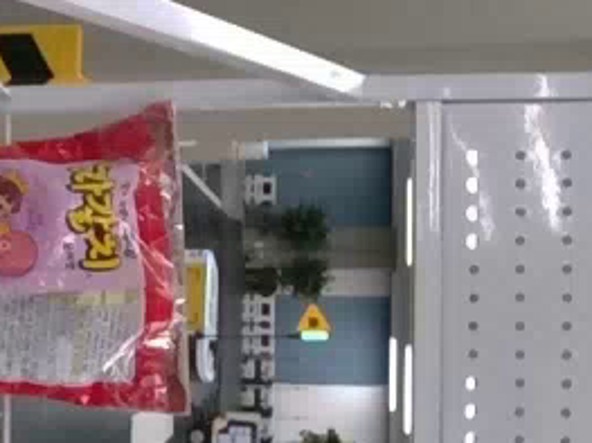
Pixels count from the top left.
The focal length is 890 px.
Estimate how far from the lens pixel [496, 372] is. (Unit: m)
0.518 meters.
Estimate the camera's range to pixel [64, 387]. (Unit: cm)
Roughly 47.6 centimeters from the viewpoint.
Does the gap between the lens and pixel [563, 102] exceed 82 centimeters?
no
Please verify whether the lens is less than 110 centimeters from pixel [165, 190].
yes
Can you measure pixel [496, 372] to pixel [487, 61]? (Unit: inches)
Approximately 45.6 inches.
